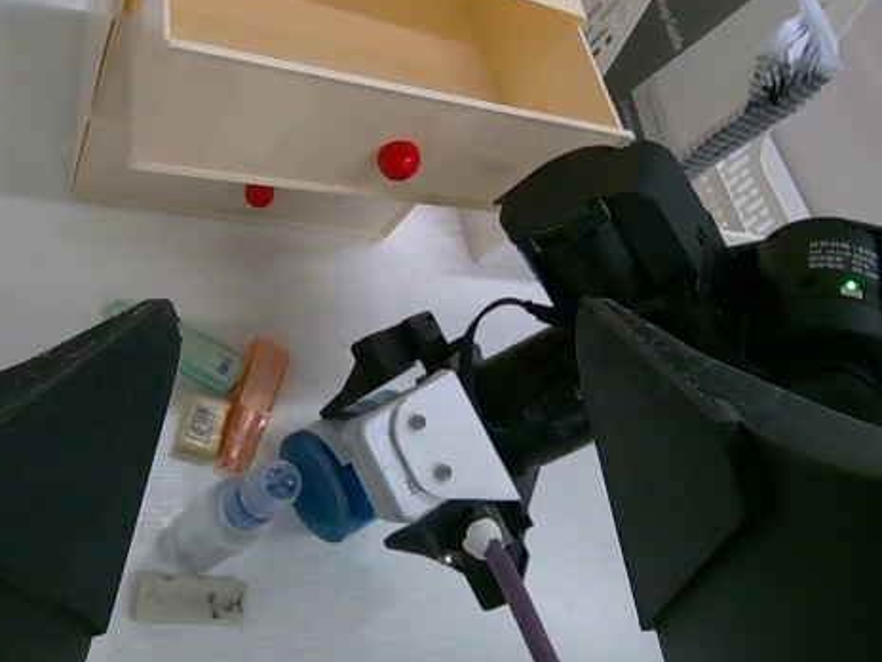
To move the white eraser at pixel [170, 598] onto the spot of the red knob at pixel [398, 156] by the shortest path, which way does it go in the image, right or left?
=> right
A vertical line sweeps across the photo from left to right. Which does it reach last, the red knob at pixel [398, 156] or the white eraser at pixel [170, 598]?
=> the red knob
